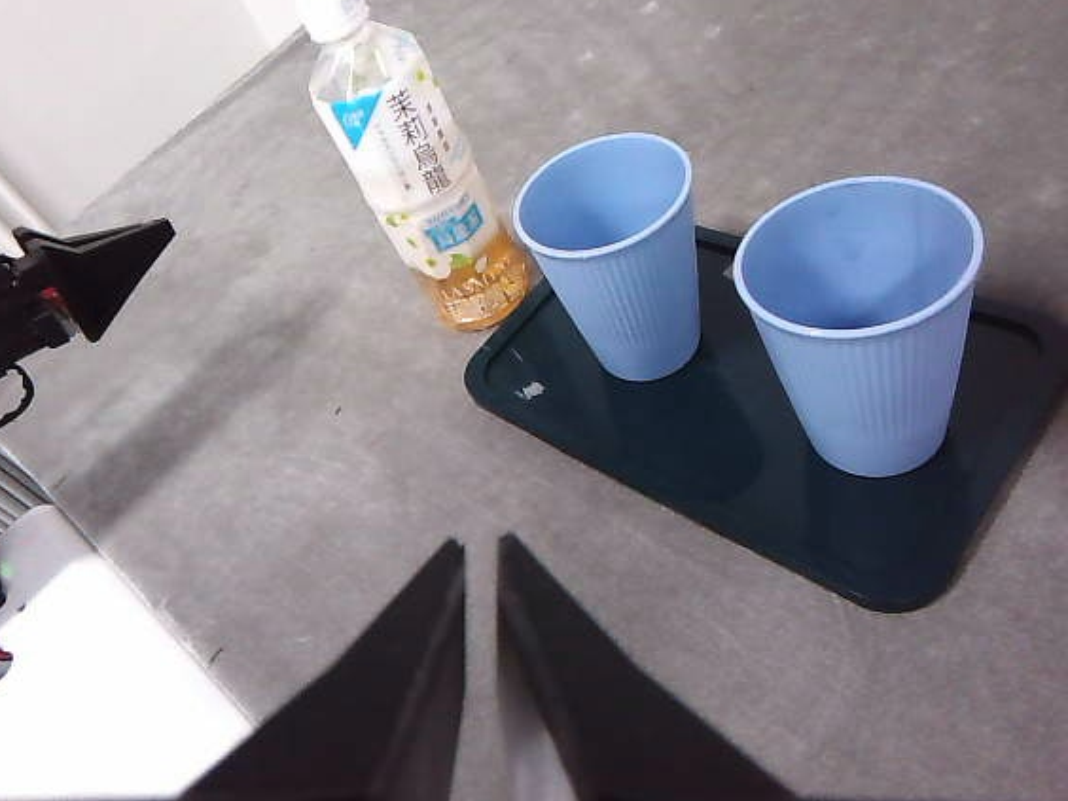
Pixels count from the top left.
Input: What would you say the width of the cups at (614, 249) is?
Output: 7.4 cm
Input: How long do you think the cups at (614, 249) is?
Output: 12.1 cm
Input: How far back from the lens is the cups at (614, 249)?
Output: 36.0 cm
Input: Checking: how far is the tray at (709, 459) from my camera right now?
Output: 39.8 cm
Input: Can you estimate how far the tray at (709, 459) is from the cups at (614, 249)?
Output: 11.3 cm
